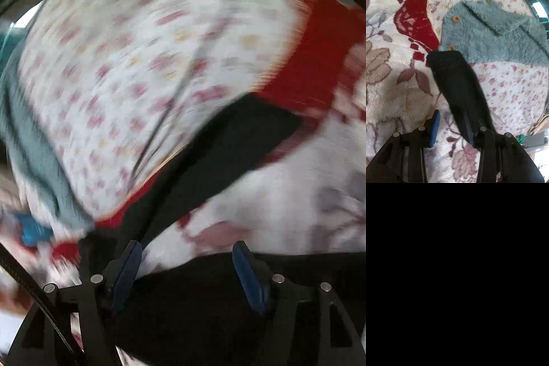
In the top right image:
is the small-flowered quilt located at (x=516, y=87) closer than 20 cm to the camera
Answer yes or no. Answer: No.
Are the camera and the fluffy teal garment located at (x=488, y=35) separated by more than 50 cm? Answer yes or no. Answer: No.
Give the 3D distance separating the plush floral blanket located at (x=383, y=84) and the small-flowered quilt located at (x=516, y=87). Measure in centimeters. Answer: 52.6
how far away is the plush floral blanket located at (x=383, y=84) from the camera in this shot
Measure in centimeters. Answer: 9.2
Given the surface at (x=436, y=150) and the surface at (x=448, y=119), return the one farther from the camera. Answer: surface at (x=448, y=119)
Is the surface at (x=520, y=101) at less than 22 cm from the camera? Answer yes or no. Answer: No.
What's the z-distance of the surface at (x=514, y=120) from the camera? Measure in centimeters. Answer: 51.2
How far off is the surface at (x=394, y=68) from whoever took this picture? Measure in centimeters. Answer: 11.5
